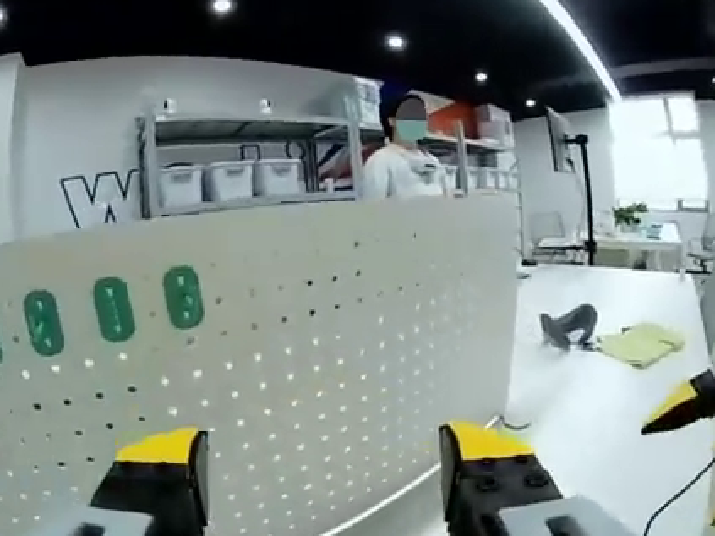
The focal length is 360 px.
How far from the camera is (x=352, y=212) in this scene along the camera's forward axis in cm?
31.6

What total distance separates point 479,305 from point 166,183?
1.962 m

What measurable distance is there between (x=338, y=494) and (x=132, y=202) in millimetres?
2525

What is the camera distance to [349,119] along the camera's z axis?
2.578m

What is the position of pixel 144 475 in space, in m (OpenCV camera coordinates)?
(-0.054, 0.055, 0.069)

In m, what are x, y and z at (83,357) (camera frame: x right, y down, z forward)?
(-0.183, 0.062, 0.184)

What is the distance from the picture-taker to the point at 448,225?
1.330 feet

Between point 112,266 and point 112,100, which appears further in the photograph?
point 112,100

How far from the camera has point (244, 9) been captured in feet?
7.105

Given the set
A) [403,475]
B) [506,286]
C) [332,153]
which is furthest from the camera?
[332,153]

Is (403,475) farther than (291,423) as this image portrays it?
Yes

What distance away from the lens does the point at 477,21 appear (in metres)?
2.807

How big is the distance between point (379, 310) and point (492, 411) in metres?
0.349

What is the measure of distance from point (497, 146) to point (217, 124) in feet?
11.859

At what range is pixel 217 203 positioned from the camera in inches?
79.71

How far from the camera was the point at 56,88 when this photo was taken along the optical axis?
1657mm

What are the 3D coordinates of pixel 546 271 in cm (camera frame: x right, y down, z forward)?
(97.4, 2.0, 165.2)

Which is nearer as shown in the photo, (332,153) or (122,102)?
(122,102)

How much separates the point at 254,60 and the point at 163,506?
3.356 meters

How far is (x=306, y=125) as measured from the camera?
2555 millimetres

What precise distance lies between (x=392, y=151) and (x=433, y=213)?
1.367m

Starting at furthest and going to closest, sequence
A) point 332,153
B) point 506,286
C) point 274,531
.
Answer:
point 332,153, point 506,286, point 274,531

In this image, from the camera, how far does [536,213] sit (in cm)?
472.2
